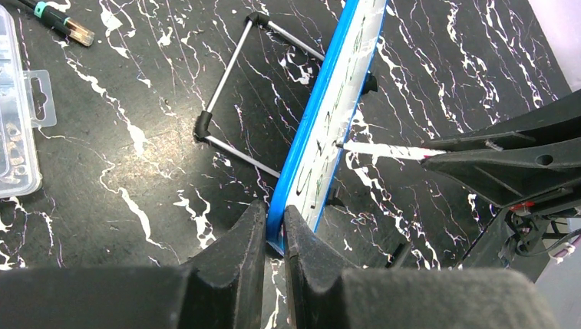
### I'm trying to figure out if the point at (x=305, y=240) or the point at (x=248, y=103) is closer to the camera. Which?
The point at (x=305, y=240)

### Is distance camera to the point at (x=360, y=110) smaller than 18cm? Return a boolean.
False

### how far away is the point at (x=397, y=222) from the camera in this shot
41.2cm

### In this photo, does the point at (x=420, y=120) lie less than 30cm from the point the shot was taken from? Return a boolean.
False

### what is distance of the point at (x=192, y=200) to the camera
30.3cm

